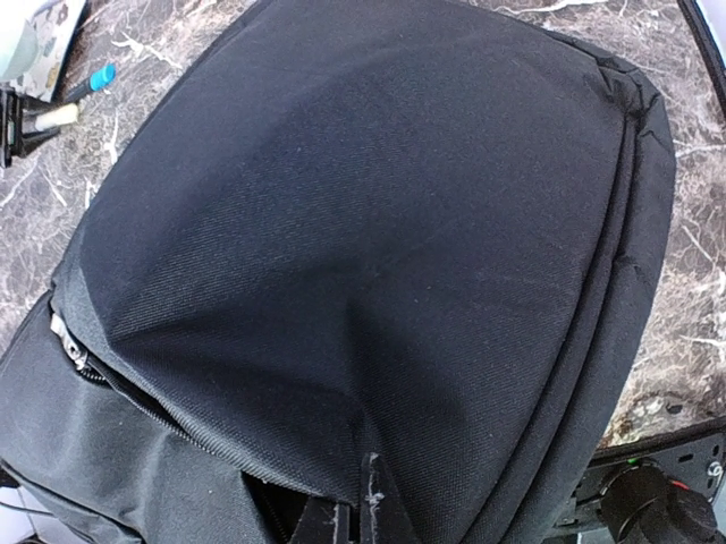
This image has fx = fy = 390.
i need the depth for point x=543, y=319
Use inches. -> ~6.8 inches
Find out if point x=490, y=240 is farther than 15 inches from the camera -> no
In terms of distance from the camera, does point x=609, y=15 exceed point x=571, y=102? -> yes
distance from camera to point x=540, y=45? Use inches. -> ~8.4 inches
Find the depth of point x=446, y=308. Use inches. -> ~6.8 inches
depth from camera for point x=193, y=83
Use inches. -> ~7.7 inches
